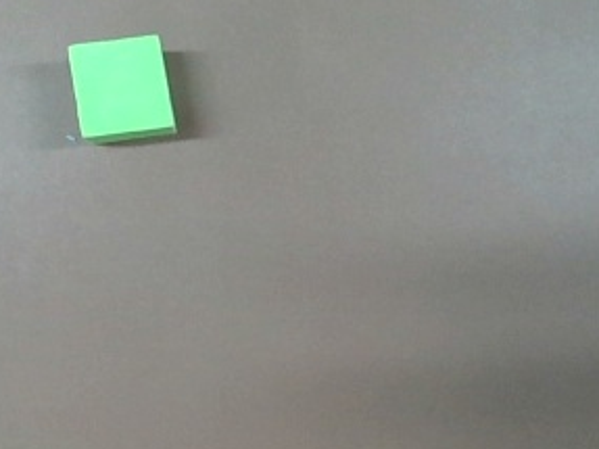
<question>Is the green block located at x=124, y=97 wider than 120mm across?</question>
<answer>no</answer>
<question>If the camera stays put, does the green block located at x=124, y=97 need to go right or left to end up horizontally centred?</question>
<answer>right</answer>
